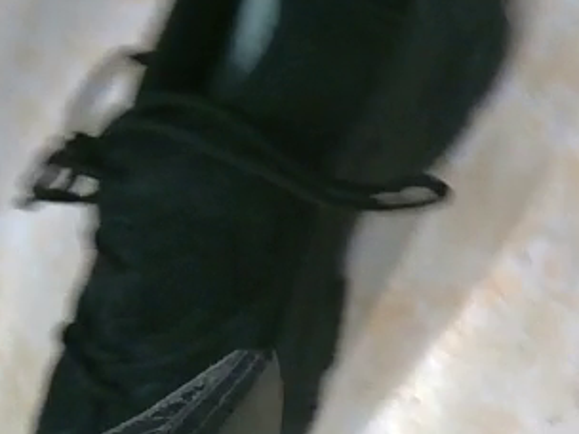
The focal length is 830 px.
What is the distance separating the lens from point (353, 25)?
0.822 feet

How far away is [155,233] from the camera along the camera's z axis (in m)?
0.261

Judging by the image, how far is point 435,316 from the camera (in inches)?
11.59

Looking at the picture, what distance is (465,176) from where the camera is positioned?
29.8 cm

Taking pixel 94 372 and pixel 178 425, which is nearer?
pixel 178 425

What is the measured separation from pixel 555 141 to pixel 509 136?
0.018m

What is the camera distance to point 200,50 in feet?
0.909

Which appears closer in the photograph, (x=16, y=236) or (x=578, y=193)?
(x=578, y=193)

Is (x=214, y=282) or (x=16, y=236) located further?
(x=16, y=236)

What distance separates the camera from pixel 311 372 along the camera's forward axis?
1.018ft

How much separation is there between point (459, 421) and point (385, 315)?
5.0 centimetres

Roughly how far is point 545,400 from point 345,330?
0.286 feet

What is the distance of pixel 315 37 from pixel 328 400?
14.3 cm

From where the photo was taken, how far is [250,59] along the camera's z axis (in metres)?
0.252

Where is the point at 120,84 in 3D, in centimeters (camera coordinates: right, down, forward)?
(-8.1, -6.6, 44.2)

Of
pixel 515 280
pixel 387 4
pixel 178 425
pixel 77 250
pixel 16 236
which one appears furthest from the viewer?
pixel 16 236

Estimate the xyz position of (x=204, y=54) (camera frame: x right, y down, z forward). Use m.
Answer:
(-0.025, -0.052, 0.276)

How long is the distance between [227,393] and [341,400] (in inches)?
7.93

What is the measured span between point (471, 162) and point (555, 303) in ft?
0.206

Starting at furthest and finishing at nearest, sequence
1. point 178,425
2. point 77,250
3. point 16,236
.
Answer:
point 16,236
point 77,250
point 178,425

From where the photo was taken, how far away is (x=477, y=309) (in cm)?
28.4

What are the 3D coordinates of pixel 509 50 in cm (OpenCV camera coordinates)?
(8.1, -6.1, 29.6)

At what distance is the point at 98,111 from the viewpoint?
45.0 cm
